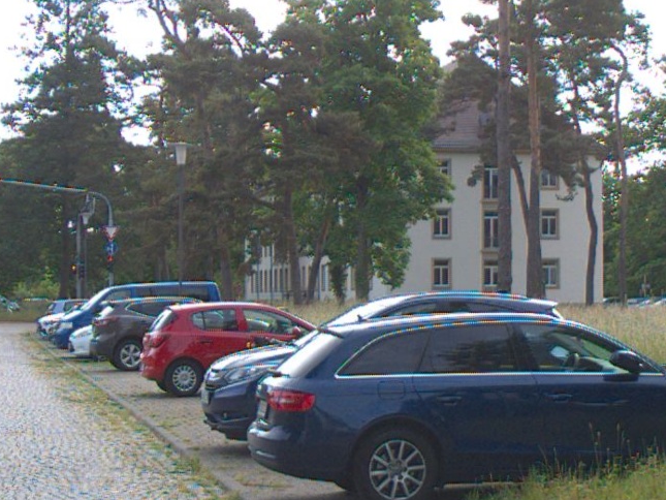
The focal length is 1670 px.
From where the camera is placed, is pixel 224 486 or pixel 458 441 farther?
pixel 224 486

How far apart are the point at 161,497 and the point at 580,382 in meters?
3.70

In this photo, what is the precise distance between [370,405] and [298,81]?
57616 mm

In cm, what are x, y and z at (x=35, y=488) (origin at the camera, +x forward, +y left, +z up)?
(1436, 257, -196)

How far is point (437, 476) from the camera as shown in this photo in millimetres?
12703

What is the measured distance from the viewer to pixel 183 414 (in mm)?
23305

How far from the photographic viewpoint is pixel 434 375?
1291cm

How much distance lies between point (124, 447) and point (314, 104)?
52391mm

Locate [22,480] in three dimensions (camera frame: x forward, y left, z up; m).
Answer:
(15.00, 2.80, -1.98)

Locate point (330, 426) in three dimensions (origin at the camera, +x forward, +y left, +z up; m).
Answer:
(12.63, 0.01, -1.27)

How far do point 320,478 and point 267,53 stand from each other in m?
60.1

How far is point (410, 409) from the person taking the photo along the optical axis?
12.7m

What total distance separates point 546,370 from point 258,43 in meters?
60.0

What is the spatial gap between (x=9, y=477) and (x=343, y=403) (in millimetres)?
3994

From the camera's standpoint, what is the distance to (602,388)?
12932 millimetres

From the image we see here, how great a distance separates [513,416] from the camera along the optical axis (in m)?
12.8

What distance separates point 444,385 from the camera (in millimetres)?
12847

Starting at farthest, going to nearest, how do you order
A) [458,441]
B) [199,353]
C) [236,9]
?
[236,9]
[199,353]
[458,441]

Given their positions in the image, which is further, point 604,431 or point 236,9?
point 236,9

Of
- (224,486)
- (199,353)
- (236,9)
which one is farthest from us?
(236,9)

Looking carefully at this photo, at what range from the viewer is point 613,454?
1286 cm

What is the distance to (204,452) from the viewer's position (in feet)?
58.7
